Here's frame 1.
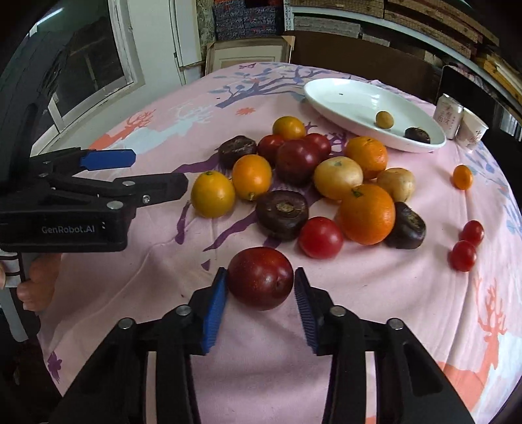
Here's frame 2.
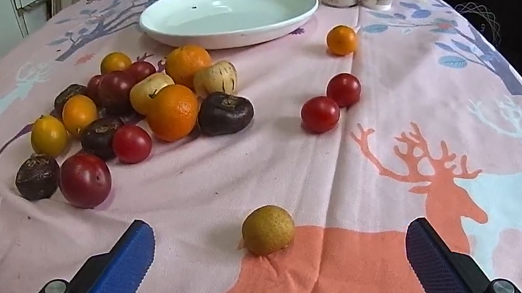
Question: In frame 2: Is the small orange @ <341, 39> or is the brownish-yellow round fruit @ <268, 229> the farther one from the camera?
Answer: small orange

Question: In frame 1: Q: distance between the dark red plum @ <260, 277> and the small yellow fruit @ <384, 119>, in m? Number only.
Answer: 0.287

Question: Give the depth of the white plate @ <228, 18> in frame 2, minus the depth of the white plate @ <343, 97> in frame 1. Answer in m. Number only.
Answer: 0.143

